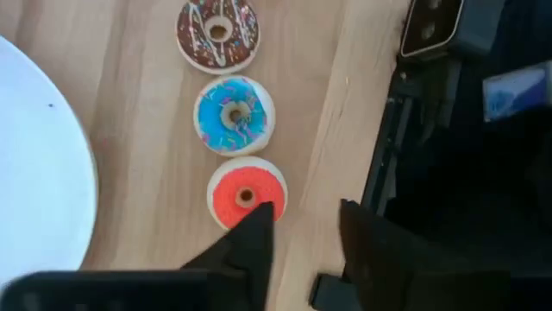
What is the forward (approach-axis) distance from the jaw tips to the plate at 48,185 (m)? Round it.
0.04
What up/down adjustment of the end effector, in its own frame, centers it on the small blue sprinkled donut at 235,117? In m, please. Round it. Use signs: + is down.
-0.02
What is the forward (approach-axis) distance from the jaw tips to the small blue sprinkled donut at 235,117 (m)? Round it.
0.07
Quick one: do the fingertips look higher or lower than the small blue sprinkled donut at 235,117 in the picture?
lower
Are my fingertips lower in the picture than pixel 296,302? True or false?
false
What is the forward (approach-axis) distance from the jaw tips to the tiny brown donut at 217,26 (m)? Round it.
0.08
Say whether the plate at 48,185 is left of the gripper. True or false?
true
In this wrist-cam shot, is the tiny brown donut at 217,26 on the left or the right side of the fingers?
left
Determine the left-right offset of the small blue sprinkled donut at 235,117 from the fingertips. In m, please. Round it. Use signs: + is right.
-0.04
